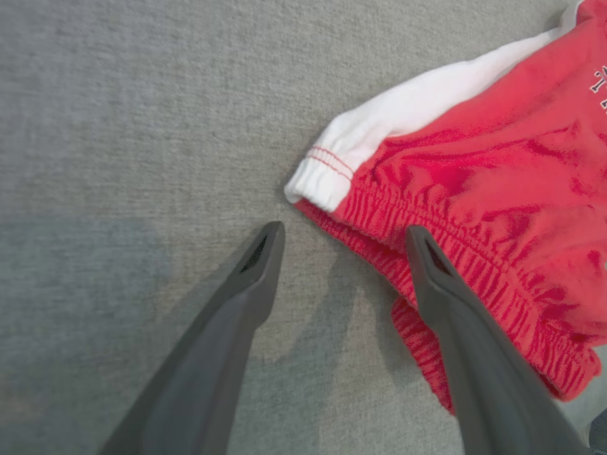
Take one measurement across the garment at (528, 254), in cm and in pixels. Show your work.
Physical size ≈ 14.1 cm
Edges: (451, 86), (587, 383)
Size in pixels = √((587 − 451)² + (383 − 86)²) = 327 px
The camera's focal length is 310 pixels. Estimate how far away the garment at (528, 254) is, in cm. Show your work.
Distance = focal length × physical size / size in pixels = 310 × 14.1 / 327 = 13.4 cm
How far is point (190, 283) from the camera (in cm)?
9.1
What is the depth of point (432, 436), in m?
0.140
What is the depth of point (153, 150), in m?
0.088
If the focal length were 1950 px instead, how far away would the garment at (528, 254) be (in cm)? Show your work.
Distance = focal length × physical size / size in pixels = 1950 × 14.1 / 327 = 84.1 cm
